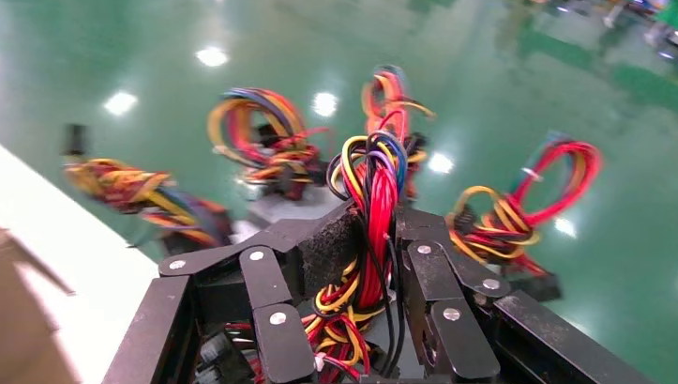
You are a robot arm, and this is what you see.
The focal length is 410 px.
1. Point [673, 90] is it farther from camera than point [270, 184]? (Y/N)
Y
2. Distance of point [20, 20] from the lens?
6.5 ft
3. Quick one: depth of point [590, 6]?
14.5 ft
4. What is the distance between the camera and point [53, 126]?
5.2 ft
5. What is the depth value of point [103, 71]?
6.1 ft
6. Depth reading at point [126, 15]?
7.3 ft
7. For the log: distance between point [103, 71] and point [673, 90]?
14.0 ft
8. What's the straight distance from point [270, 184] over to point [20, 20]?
7.8 ft
